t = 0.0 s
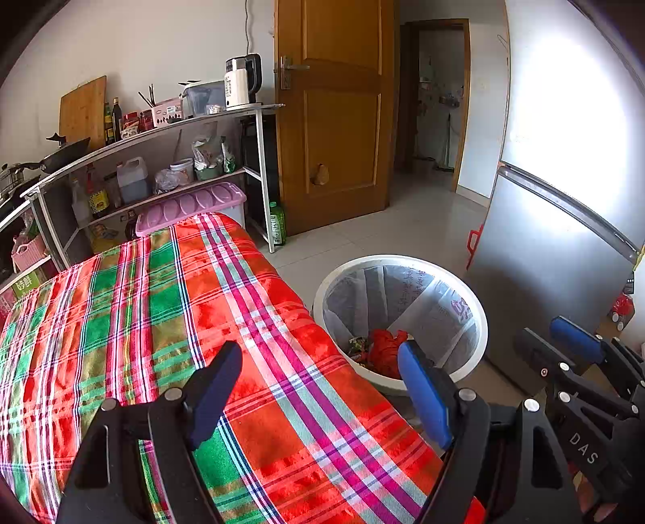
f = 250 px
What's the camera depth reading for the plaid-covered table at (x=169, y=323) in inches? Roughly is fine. 9
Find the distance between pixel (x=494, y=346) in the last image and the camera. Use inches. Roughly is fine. 26
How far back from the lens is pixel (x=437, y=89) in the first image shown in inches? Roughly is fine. 91
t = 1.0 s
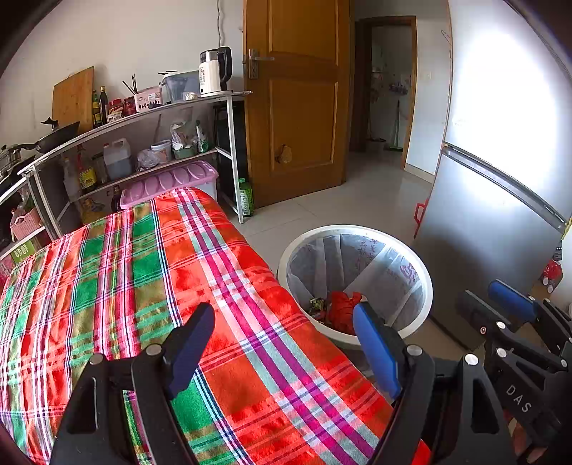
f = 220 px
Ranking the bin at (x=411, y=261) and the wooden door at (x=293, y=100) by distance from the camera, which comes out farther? wooden door
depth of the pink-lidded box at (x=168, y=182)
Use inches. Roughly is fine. 39
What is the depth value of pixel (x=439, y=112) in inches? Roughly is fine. 58
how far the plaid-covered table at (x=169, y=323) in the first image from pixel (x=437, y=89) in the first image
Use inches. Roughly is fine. 147
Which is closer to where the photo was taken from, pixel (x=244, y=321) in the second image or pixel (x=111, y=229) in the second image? pixel (x=244, y=321) in the second image
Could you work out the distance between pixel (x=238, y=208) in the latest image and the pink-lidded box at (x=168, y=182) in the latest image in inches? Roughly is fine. 16
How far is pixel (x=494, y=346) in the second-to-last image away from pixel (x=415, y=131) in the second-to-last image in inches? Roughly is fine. 105
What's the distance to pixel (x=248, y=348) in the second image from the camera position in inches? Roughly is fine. 7
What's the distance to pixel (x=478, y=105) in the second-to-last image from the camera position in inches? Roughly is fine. 59
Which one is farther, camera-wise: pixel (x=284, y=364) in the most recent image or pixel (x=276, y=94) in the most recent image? pixel (x=276, y=94) in the most recent image
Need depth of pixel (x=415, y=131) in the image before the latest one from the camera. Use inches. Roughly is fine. 94
